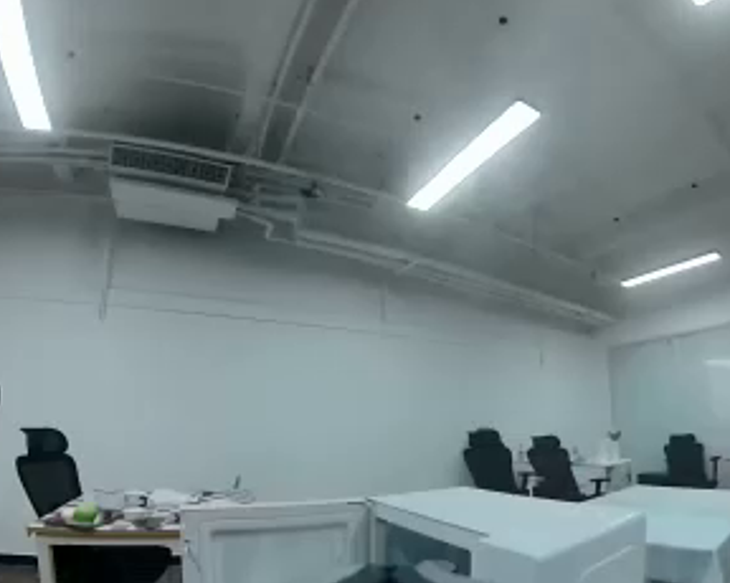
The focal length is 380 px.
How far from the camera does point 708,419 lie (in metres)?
3.76

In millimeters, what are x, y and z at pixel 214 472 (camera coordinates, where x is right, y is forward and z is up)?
(-1356, 3001, -1540)

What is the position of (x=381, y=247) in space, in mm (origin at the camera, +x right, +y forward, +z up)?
(150, 3607, 414)

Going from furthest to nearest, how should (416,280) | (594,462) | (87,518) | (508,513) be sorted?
(416,280)
(594,462)
(87,518)
(508,513)

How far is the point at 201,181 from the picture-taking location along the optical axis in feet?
9.48

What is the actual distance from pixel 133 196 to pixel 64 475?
213.3 centimetres

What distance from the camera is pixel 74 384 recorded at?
2.79m

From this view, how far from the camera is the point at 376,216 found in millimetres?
4347

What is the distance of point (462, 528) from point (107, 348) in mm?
3448

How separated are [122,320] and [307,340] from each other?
67.26 inches

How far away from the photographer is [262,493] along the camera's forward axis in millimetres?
3097

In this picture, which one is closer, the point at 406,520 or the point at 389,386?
the point at 406,520

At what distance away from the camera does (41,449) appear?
1.67 meters

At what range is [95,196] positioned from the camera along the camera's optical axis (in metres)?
3.21

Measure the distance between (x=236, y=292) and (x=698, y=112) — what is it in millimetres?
4551

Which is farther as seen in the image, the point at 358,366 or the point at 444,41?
the point at 358,366

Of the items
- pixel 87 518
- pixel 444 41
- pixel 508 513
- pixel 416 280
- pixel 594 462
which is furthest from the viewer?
pixel 416 280

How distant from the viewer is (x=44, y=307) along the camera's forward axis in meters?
2.87

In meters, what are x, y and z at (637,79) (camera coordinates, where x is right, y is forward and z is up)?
(2.129, 2.612, 1.821)

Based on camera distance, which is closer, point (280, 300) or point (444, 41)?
point (444, 41)

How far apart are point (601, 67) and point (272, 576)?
366.6 centimetres

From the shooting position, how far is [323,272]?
4.02 m

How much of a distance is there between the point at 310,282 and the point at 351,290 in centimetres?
44.3
